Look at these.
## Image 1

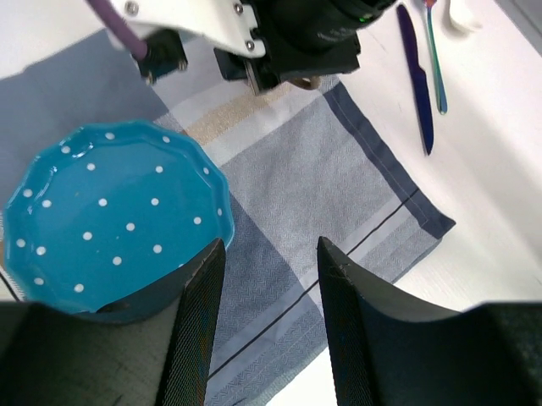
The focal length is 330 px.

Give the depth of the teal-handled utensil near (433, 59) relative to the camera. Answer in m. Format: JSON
{"result_m": 0.429}
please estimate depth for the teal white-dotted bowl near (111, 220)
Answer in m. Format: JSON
{"result_m": 0.308}
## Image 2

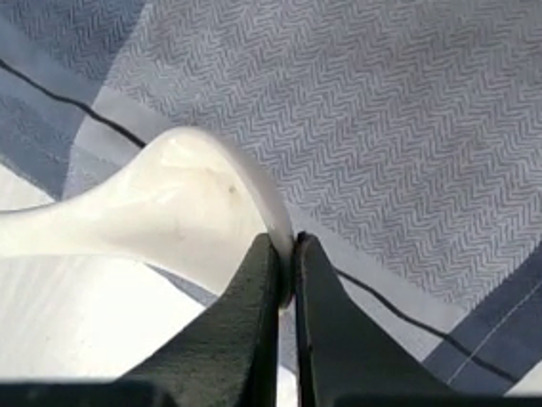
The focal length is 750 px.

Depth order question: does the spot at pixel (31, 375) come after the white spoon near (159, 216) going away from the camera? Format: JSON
{"result": true}
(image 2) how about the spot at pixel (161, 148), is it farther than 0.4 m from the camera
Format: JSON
{"result": false}
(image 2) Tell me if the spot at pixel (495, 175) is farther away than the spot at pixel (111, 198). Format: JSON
{"result": true}
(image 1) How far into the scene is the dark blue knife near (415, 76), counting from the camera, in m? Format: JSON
{"result_m": 0.418}
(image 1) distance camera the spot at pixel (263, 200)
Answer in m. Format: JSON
{"result_m": 0.343}
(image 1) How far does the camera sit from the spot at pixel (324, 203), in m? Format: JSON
{"result_m": 0.355}
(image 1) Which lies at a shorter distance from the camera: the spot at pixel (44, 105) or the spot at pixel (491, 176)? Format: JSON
{"result": "spot at pixel (44, 105)"}
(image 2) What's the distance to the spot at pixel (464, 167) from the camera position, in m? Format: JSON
{"result_m": 0.237}
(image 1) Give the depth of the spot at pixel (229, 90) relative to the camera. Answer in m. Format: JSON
{"result_m": 0.364}
